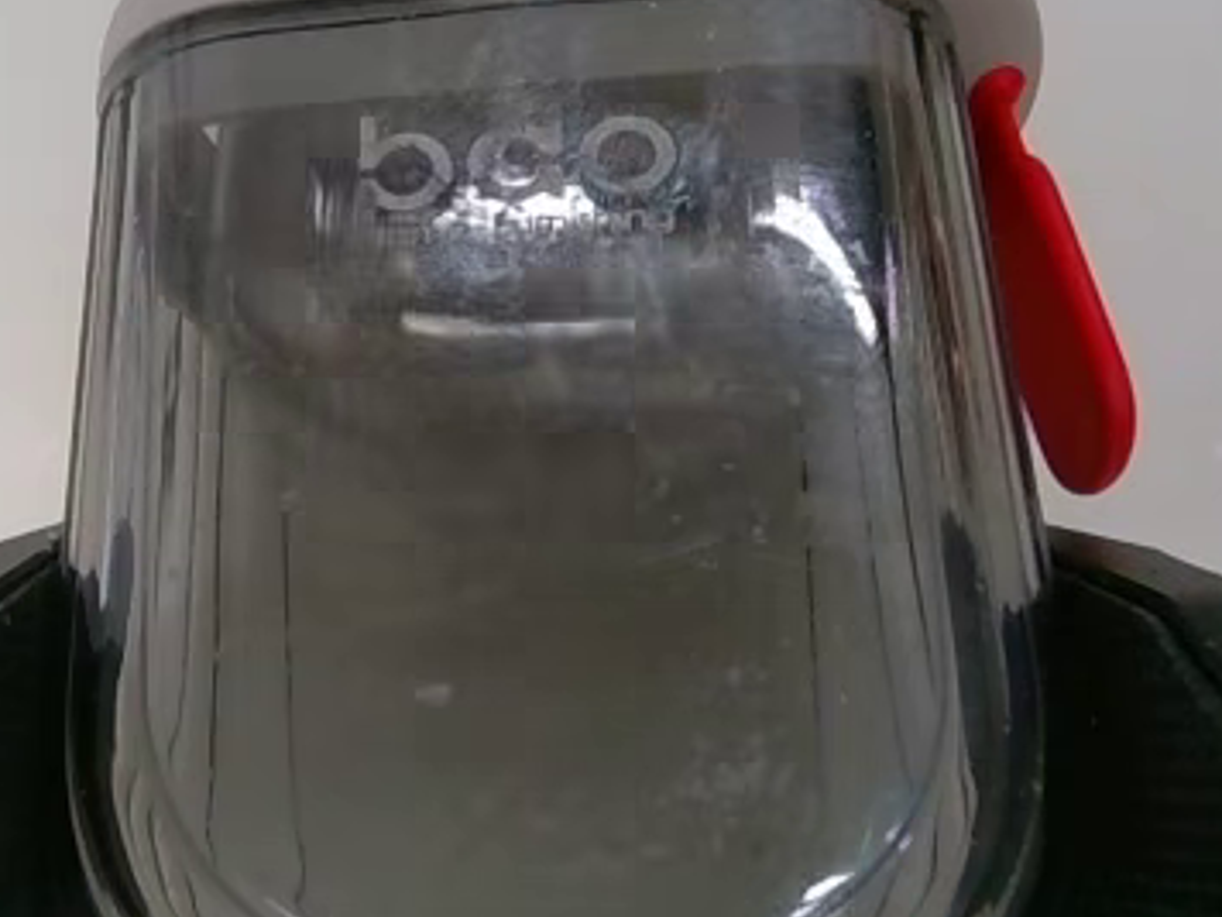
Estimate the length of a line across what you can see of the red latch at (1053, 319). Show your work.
Actual span ≈ 3.1 cm
Endpoints: (975, 83), (1108, 484)
Span in the image = √((1108 − 975)² + (484 − 83)²) = 422 px
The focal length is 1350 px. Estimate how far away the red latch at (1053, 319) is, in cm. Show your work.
Depth = focal length × actual span ÷ span in the image = 1350 × 3.1 ÷ 422 = 9.9 cm
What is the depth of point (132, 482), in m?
0.089
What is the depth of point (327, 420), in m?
0.087
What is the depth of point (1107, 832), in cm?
7.8
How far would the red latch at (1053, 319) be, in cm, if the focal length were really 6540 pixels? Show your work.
Depth = focal length × actual span ÷ span in the image = 6540 × 3.1 ÷ 422 = 48.0 cm
